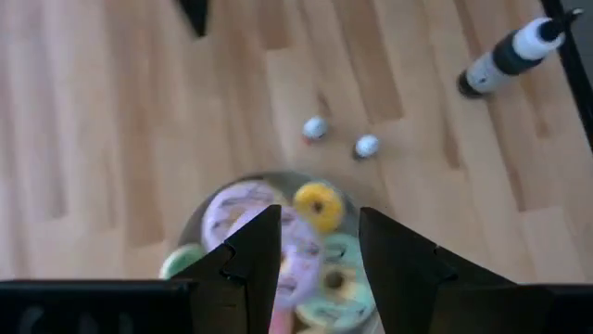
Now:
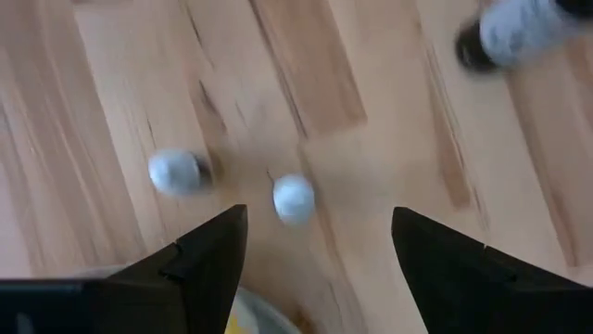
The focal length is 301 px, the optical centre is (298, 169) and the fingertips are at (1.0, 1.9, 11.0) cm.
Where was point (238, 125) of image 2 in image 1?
[339, 114]
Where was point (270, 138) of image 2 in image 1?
[354, 122]
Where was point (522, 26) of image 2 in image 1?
[484, 73]
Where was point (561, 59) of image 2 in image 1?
[520, 91]
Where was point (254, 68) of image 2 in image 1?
[347, 86]
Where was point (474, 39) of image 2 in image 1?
[464, 78]
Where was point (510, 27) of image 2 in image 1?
[479, 71]
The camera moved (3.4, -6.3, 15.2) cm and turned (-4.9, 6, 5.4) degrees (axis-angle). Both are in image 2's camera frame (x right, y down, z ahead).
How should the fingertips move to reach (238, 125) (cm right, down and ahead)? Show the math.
Same point in image 1: (339, 114)
Lens distortion: small
Without the rotation = (339, 114) rotated by (4.9, -6, -5.4) degrees = (301, 85)
Parallax in x = 301 − 238 = 63 px
Pixels from centre = 301 − 298 = 3 px
Depth = (focal length × move right − pixels from centre × move ahead) / parallax = (301 × 3.4 − 3 × 15.2) / 63 = (1023.4 − 45.6) / 63 = 977.8 / 63 = 15.5 cm
Right of the camera = (x − centre x) × depth / focal length = (238 − 298) × 15.5 / 301 = -3.1 cm
Down from the camera = (y − centre y) × depth / focal length = (125 − 169) × 15.5 / 301 = -2.3 cm
Offset = (right, down, depth) − fingertips = (-3.1, -2.3, 15.5) − (1.0, 1.9, 11.0) = (-4.1, -4.2, 4.5) cm
Between the fingers? no
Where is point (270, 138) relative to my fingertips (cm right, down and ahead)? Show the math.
Same point in image 1: (354, 122)
Lens distortion: small
Without the rotation = (354, 122) rotated by (4.9, -6, -5.4) degrees = (317, 92)
Parallax in x = 317 − 270 = 47 px
Pixels from centre = 317 − 298 = 19 px
Depth = (focal length × move right − pixels from centre × move ahead) / parallax = (301 × 3.4 − 19 × 15.2) / 47 = (1023.4 − 288.8) / 47 = 734.6 / 47 = 15.6 cm
Right of the camera = (x − centre x) × depth / focal length = (270 − 298) × 15.6 / 301 = -1.5 cm
Down from the camera = (y − centre y) × depth / focal length = (138 − 169) × 15.6 / 301 = -1.6 cm
Offset = (right, down, depth) − fingertips = (-1.5, -1.6, 15.6) − (1.0, 1.9, 11.0) = (-2.5, -3.5, 4.6) cm
Between the fingers? no
